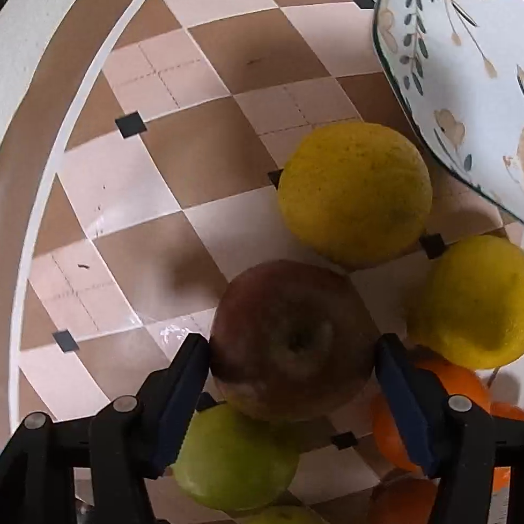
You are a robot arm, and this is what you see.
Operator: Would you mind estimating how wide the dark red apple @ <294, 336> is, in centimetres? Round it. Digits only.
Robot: 6
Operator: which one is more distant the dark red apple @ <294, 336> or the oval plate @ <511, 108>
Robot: oval plate
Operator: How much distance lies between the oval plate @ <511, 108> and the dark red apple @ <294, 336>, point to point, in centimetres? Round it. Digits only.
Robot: 18
